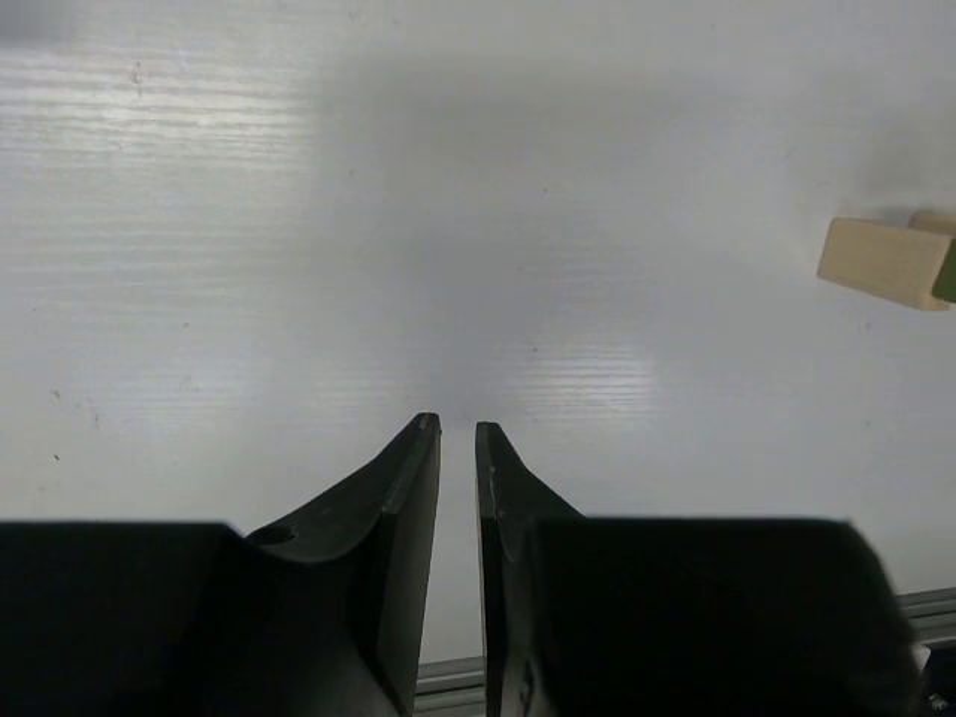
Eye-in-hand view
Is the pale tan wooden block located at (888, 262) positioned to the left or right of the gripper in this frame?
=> right
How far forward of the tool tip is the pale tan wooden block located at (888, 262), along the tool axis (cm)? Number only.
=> 11.3
